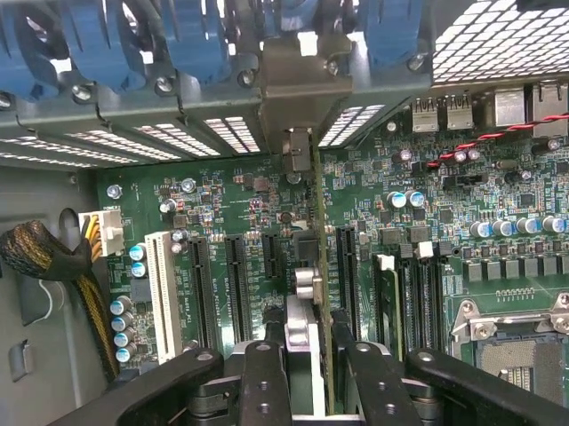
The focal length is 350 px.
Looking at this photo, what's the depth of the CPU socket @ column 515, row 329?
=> Roughly 0.197 metres.
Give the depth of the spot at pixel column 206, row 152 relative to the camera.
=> Depth: 0.166 metres.
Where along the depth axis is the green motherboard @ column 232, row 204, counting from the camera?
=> Roughly 0.195 metres from the viewpoint.
